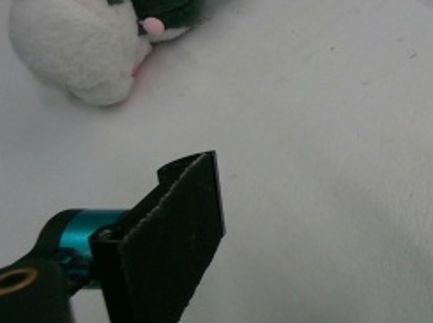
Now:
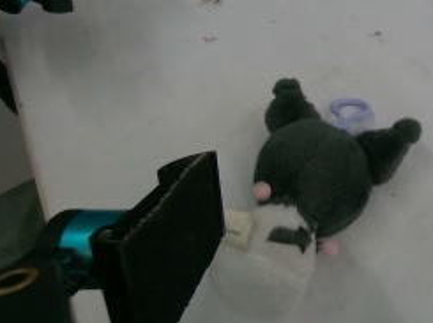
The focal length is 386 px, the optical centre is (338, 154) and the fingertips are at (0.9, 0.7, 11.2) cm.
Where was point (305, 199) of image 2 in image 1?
out of view
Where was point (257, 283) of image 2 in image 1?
[52, 19]
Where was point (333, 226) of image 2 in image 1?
[158, 9]
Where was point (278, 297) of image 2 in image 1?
[80, 34]
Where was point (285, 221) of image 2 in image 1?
out of view
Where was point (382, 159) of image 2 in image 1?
out of view
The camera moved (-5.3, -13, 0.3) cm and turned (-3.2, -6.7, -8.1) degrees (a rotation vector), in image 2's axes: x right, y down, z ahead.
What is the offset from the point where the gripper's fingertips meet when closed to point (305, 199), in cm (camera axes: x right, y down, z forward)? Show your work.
Match in image 1: out of view, so can't triangulate
Estimated depth ≈ 17.9 cm
Right of the camera = (x − centre x) × depth / focal length = (305 − 338) × 17.9 / 386 = -1.5 cm
Down from the camera = (y − centre y) × depth / focal length = (199 − 154) × 17.9 / 386 = 2.1 cm
Offset = (right, down, depth) − fingertips = (-1.5, 2.1, 17.9) − (0.9, 0.7, 11.2) = (-2.4, 1.4, 6.7) cm
Between the fingers? no
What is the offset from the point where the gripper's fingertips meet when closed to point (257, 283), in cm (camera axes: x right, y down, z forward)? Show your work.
Match in image 1: (52, 19)
Lens distortion: small
Without the rotation = (52, 19) rotated by (3.2, 6.7, 8.1) degrees = (133, -29)
Parallax in y = -29 − 283 = -312 px
Pixels from centre = -29 − 154 = -183 px
Depth = (focal length × move down − pixels from centre × move ahead) / parallax = (386 × (-13) − (-183) × 0.3) / (-312) = (-5018 − (-54.9)) / (-312) = -4963.1 / (-312) = 15.9 cm
Right of the camera = (x − centre x) × depth / focal length = (257 − 338) × 15.9 / 386 = -3.3 cm
Down from the camera = (y − centre y) × depth / focal length = (283 − 154) × 15.9 / 386 = 5.3 cm
Offset = (right, down, depth) − fingertips = (-3.3, 5.3, 15.9) − (0.9, 0.7, 11.2) = (-4.2, 4.6, 4.7) cm
Between the fingers? no
